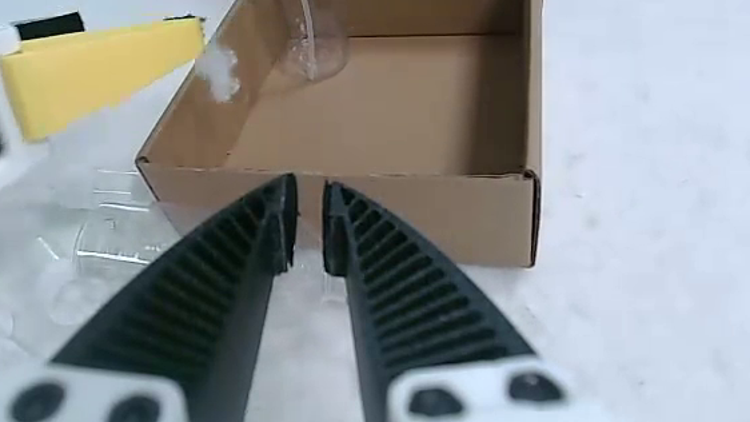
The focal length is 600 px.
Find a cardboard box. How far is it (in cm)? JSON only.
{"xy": [425, 123], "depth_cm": 33.2}
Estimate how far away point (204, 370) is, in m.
0.08
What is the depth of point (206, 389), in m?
0.08
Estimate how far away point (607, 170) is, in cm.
28.8
